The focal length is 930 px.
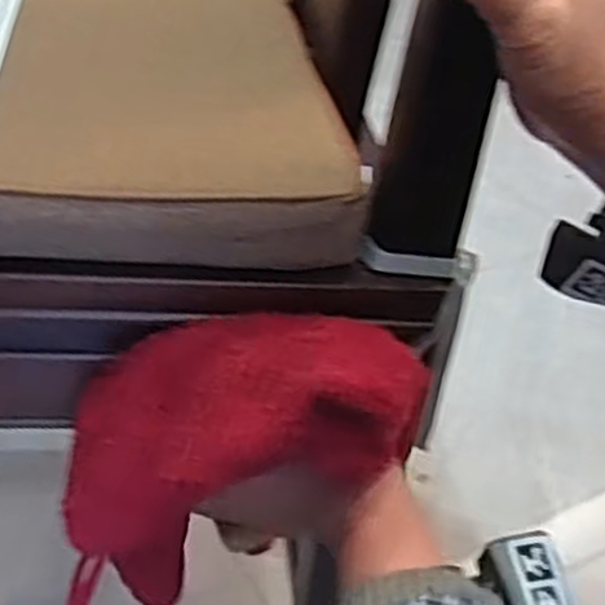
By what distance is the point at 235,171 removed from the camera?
0.393 meters

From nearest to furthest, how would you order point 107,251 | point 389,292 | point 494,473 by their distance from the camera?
1. point 107,251
2. point 389,292
3. point 494,473

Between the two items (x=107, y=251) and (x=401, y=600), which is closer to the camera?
(x=401, y=600)

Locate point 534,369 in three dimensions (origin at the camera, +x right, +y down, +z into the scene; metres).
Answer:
(0.258, 0.073, 1.039)

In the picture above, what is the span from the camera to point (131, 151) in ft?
1.314

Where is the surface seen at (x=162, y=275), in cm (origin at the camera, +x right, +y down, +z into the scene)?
(-6.0, -1.1, 39.5)

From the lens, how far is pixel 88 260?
38.3 centimetres

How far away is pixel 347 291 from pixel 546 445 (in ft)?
2.112

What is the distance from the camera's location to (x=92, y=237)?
377 mm

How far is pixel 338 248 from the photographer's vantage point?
0.408 meters

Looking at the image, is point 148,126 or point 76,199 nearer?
point 76,199

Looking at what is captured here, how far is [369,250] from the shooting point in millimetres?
415

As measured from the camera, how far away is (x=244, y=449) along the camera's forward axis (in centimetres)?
35.7

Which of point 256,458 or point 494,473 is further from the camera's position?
point 494,473

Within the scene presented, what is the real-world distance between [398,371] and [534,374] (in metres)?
0.699

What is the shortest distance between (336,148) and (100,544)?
8.13 inches

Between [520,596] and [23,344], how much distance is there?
9.27 inches

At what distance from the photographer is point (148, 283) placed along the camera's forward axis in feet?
1.299

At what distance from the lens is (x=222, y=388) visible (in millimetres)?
385

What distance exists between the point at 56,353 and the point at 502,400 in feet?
2.257

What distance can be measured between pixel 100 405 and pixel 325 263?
116 millimetres

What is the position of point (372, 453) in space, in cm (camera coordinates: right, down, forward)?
(2.7, 5.7, 35.9)

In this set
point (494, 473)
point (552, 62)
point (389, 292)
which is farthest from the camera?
point (494, 473)
